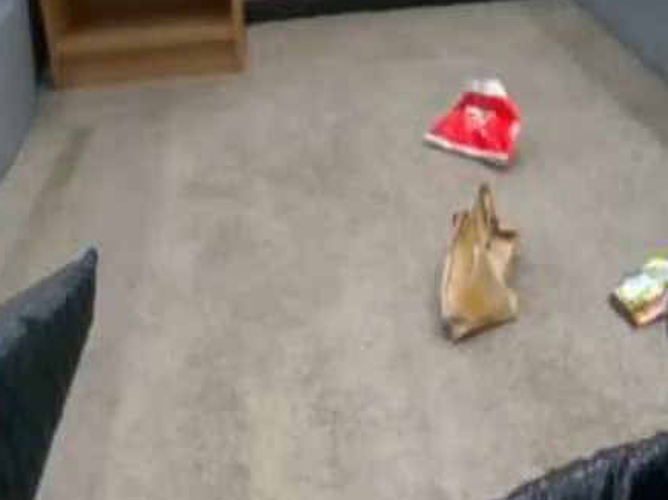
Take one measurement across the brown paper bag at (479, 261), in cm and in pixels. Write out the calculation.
True span: about 16.5 cm
Edges: (478, 332), (481, 186)
Span in pixels = sqrt((481 - 478)^2 + (332 - 186)^2) = 146 px
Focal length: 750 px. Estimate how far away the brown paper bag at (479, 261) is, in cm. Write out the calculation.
Depth = focal length * true span / span in pixels = 750 * 16.5 / 146 = 84.8 cm
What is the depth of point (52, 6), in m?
1.535
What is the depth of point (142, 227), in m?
1.079
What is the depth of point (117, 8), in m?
1.772
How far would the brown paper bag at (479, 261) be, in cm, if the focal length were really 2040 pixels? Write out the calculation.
Depth = focal length * true span / span in pixels = 2040 * 16.5 / 146 = 230.5 cm
